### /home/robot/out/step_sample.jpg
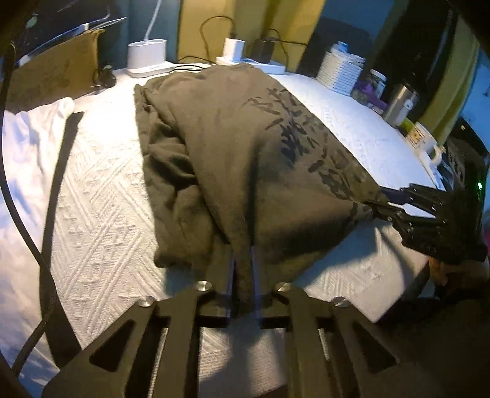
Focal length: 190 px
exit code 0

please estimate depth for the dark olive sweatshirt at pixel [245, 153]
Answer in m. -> 0.153m
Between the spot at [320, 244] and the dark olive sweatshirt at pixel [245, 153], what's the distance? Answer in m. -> 0.098m
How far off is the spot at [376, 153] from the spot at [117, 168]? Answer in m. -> 0.411m
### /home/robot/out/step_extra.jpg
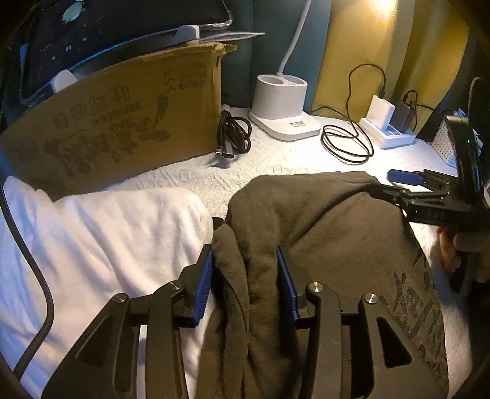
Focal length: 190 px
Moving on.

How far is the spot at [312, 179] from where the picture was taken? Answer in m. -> 0.157m
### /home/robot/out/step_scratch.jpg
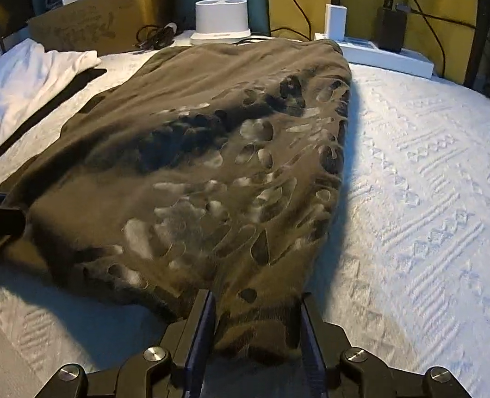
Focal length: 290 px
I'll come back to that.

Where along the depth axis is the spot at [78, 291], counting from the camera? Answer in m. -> 0.129m
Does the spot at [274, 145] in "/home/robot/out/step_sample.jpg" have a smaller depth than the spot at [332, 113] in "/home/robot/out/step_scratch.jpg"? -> Yes
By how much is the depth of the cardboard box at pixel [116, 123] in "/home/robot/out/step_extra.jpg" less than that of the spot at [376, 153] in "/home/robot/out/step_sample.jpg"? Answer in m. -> 0.155m
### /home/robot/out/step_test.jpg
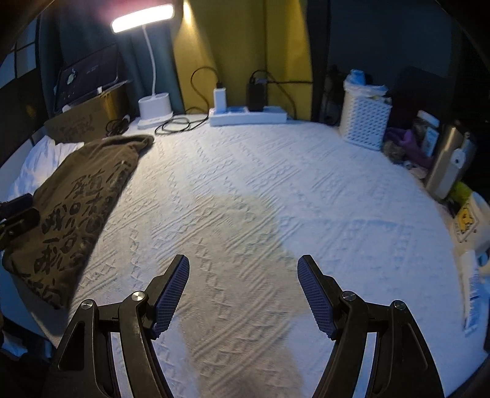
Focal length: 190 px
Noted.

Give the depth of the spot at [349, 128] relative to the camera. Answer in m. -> 0.362m
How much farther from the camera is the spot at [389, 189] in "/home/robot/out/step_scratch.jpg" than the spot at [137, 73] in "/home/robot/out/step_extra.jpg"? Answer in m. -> 0.063m
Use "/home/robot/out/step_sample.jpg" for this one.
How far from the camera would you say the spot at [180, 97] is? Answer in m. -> 0.202m
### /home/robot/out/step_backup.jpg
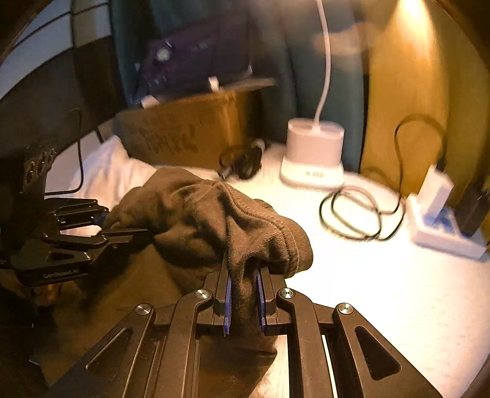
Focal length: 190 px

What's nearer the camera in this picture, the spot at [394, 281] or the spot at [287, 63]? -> The spot at [394, 281]
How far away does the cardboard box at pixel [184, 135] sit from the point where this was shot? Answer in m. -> 0.282m
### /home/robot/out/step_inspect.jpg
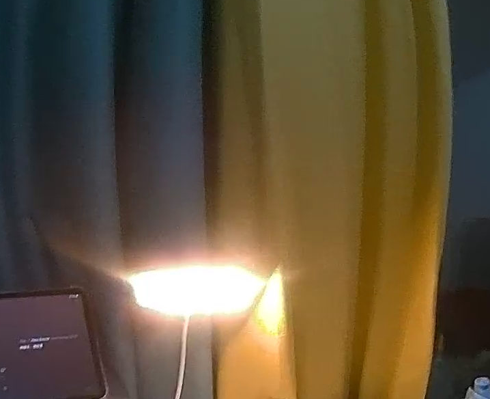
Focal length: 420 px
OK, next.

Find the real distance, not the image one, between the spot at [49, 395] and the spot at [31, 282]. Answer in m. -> 0.193m
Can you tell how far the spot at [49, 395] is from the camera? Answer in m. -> 0.460m
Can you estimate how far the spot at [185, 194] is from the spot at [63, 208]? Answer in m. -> 0.183m
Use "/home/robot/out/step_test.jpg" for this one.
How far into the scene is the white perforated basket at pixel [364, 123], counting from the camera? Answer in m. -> 0.336m
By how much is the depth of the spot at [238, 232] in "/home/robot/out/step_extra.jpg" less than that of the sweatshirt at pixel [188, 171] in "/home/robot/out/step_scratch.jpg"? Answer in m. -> 0.054m
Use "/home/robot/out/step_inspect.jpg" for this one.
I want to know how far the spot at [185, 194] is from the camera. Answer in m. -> 0.550m
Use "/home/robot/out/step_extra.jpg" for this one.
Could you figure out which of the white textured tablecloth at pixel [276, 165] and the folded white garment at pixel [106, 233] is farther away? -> The white textured tablecloth
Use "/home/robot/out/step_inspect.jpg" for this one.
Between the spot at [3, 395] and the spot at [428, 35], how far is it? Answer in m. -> 0.787m
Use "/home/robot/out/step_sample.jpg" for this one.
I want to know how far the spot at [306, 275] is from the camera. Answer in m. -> 0.137m
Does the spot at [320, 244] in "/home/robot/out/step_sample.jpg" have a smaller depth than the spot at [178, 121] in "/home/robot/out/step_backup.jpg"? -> Yes
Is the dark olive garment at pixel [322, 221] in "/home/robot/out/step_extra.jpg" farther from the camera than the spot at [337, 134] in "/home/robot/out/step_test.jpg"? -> No
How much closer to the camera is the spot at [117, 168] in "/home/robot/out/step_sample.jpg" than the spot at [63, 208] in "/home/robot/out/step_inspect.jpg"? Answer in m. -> 0.415m
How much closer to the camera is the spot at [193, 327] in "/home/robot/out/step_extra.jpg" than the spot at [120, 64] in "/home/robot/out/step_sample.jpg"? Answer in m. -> 0.226m
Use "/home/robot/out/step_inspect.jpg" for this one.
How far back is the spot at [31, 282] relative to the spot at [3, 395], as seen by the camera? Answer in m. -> 0.155m
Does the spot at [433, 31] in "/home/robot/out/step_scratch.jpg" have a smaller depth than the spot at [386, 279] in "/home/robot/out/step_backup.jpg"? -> No
